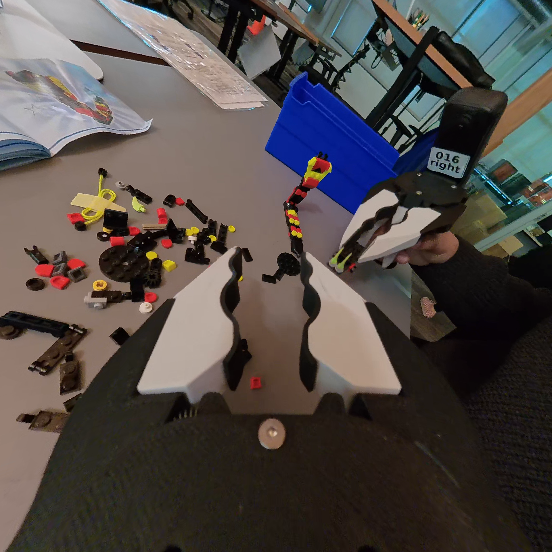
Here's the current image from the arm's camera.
For this photo, is point (128, 16) or point (303, 62) closer to the camera?
A: point (303, 62)
B: point (128, 16)
B
Please report the distance between the lens and point (281, 329).
A: 0.7 ft
B: 1.4 ft
A
Tell me which of point (281, 358) and point (310, 5) is more distant from the lens.
A: point (310, 5)
B: point (281, 358)
A
Which sits closer to the camera, point (155, 9) or point (428, 70), in this frame?
A: point (155, 9)
B: point (428, 70)
B
need distance point (128, 16) to point (428, 70)
A: 5.0 ft
B: 0.5 ft
C: 2.3 ft
D: 1.1 ft
A
